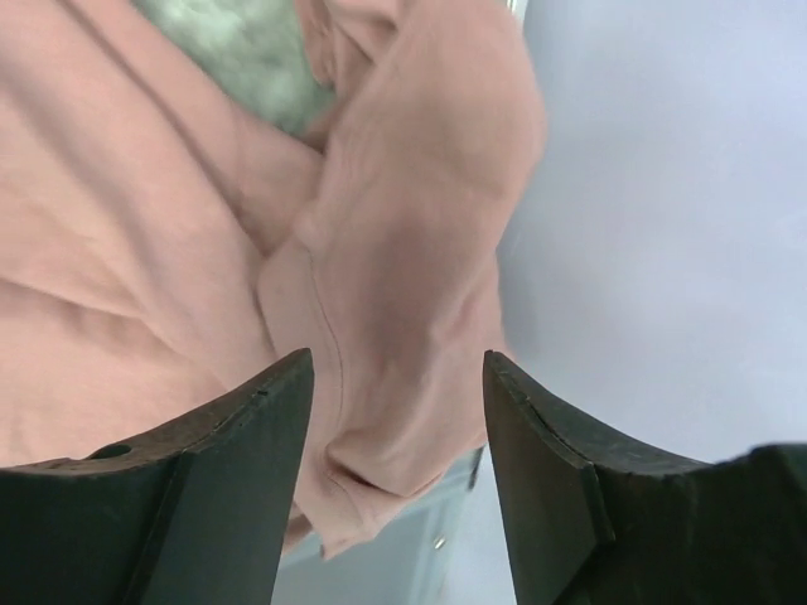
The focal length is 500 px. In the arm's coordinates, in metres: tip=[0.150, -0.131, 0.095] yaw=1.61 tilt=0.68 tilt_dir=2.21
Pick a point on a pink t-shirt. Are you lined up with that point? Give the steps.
Pink t-shirt: at (189, 252)
Going straight down, the gripper lands at: (331, 299)
Gap right in the picture ≈ -0.042 m
Gap up in the picture ≈ 0.025 m
Picture right, in the arm's axes = (cos(yaw), sin(yaw)) = (cos(1.61), sin(1.61)) = (-0.039, 0.999)
Picture up, in the arm's axes = (-sin(yaw), cos(yaw)) = (-0.999, -0.039)
Move = gap right × picture right + gap up × picture up = -0.042 × (-0.039, 0.999) + 0.025 × (-0.999, -0.039) = (-0.023, -0.043) m
New position = tip + move = (0.150, -0.131) + (-0.023, -0.043) = (0.127, -0.174) m
Distance to move = √((-0.023)² + (-0.043)²) = 0.049 m
Lined up (within 0.02 m)? 0.049 ≥ 0.02, so no
